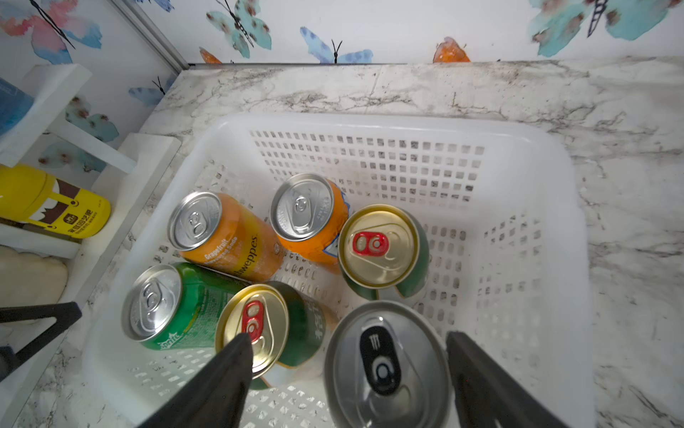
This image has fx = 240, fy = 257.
find the forward offset of the bright green can seen at x=166, y=306 from the fingertips along the gripper's axis
1. 38.9 cm 2. 6.9 cm 3. 12.3 cm 4. 21.9 cm
2
what in-plane offset gets the end effector aligned with the slim silver can seen at x=385, y=362 in the wrist cam view
right 1.7 cm, down 0.9 cm
How far laterally do the gripper fingers have to travel to be aligned with the bright green can seen at x=166, y=306?
1. left 13.6 cm 2. right 13.6 cm
1
